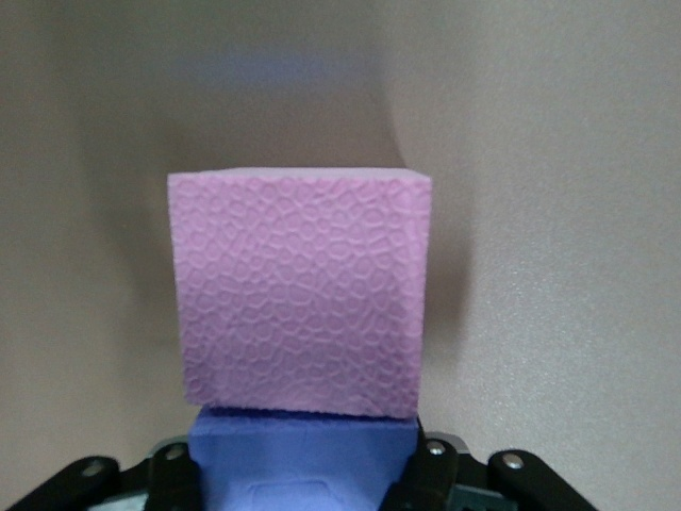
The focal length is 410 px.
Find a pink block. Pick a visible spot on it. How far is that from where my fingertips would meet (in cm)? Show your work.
Where the fingertips would meet: pixel (315, 407), depth ≈ 16.4 cm
Pink block: pixel (301, 261), depth ≈ 9.8 cm
Ahead = object depth - fingertip depth = 9.8 - 16.4 = -6.6 cm
Right of the fingertips ≈ 0.1 cm
Down from the fingertips ≈ -5.9 cm
Distance = √(ahead² + right² + down²) = √((-6.6)² + 0.1² + (-5.9)²) = 8.9 cm
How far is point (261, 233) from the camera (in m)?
0.098
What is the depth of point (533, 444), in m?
0.163
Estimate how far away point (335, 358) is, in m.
0.102
